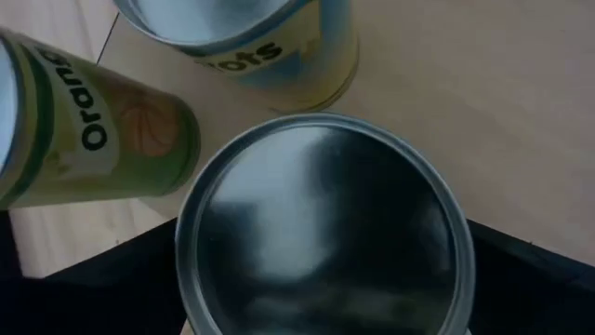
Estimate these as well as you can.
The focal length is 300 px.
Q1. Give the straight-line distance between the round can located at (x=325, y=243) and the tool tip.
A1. 1.2 in in a straight line.

